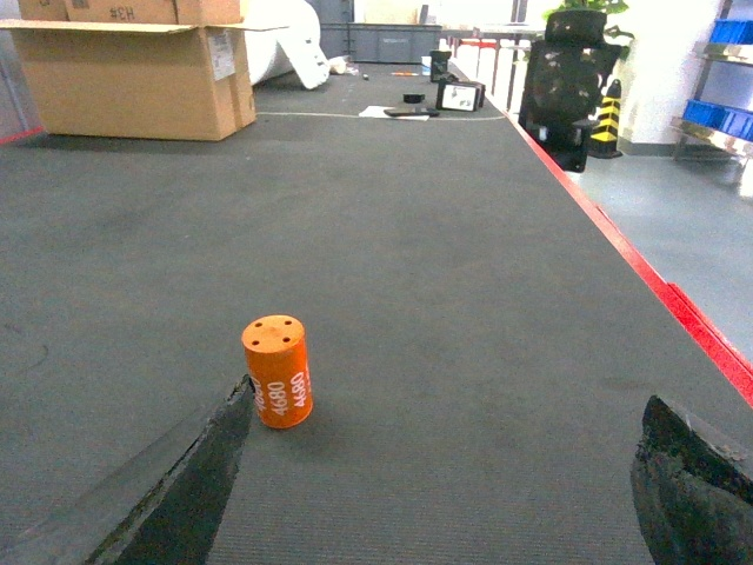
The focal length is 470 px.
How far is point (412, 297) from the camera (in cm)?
55.4
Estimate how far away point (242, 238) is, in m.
0.687
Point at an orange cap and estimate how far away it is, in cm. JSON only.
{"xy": [279, 372], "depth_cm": 34.6}
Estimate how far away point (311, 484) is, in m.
0.336
